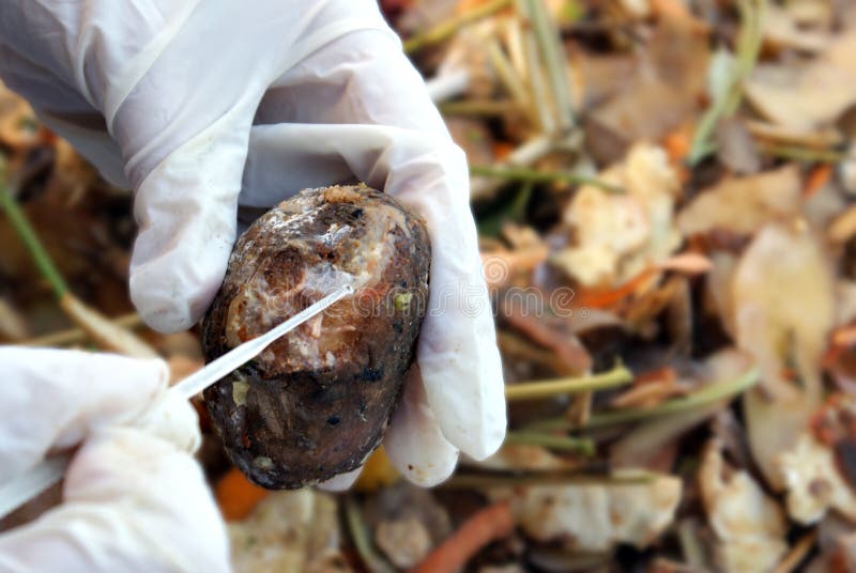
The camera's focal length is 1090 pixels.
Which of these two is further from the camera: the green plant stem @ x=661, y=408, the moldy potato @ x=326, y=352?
the green plant stem
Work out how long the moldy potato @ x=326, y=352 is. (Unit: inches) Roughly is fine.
3in
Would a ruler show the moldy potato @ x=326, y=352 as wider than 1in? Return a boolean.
true
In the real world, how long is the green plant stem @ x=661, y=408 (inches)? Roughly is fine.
3in
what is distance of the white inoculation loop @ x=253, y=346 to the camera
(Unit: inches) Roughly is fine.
9in
